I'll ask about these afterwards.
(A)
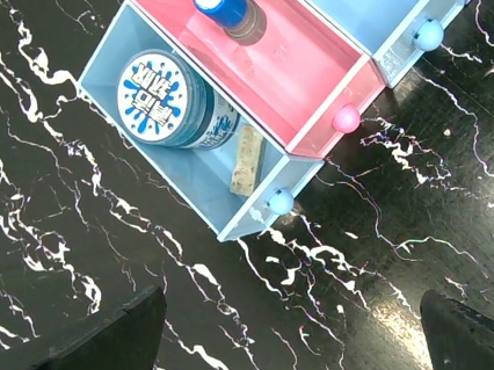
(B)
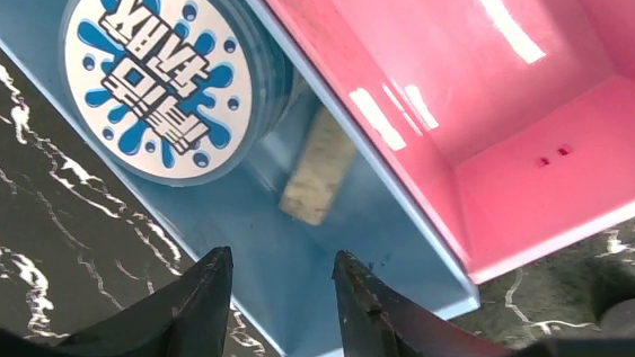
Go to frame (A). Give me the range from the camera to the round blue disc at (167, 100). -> The distance from the camera to the round blue disc at (167, 100) is 30.6 cm.
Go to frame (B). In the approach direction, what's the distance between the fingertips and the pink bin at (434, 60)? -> Along the tool axis, the pink bin at (434, 60) sits beyond the tool tip by 7.0 cm.
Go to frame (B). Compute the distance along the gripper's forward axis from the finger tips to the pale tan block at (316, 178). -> Along where the gripper points, the separation between its tips and the pale tan block at (316, 178) is 4.7 cm.
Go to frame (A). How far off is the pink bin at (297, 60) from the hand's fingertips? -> The separation between the fingertips and the pink bin at (297, 60) measures 25.4 cm.
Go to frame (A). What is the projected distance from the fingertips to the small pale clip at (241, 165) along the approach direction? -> The small pale clip at (241, 165) lies ahead of the gripper tips, along the gripper axis, by 19.3 cm.
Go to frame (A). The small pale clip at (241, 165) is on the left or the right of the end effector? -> Horizontally, the small pale clip at (241, 165) is offset from the gripper to the left.
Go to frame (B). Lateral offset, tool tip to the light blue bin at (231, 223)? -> Centering the tool tip on the light blue bin at (231, 223) calls for a sideways translation of 2.1 cm left.
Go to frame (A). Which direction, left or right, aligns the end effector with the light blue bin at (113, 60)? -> To line up with the light blue bin at (113, 60), the gripper must shift left.
